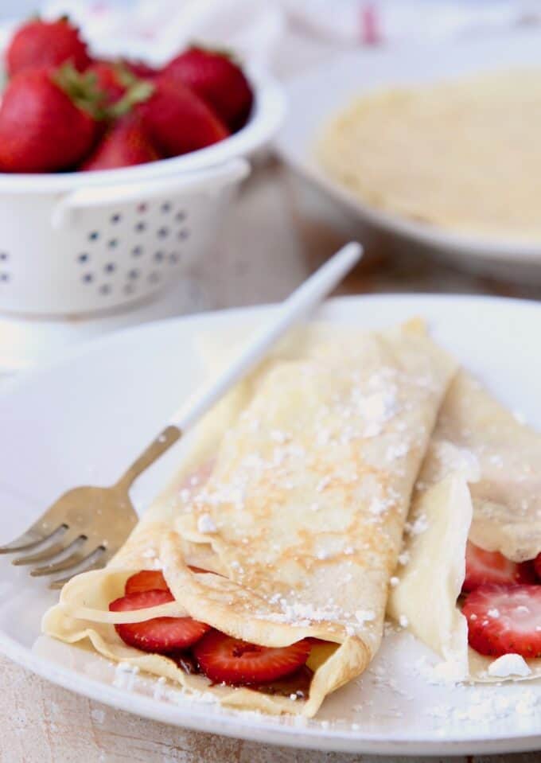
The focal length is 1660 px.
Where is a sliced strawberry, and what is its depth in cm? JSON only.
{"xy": [247, 659], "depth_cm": 45.6}
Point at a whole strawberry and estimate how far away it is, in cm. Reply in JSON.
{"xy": [215, 83], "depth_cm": 67.4}
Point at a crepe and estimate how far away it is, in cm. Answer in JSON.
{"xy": [285, 510], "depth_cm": 51.3}
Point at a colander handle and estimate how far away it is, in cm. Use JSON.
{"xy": [148, 189], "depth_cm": 60.0}
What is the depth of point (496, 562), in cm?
50.2
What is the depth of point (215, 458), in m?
0.555
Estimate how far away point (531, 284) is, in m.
0.723
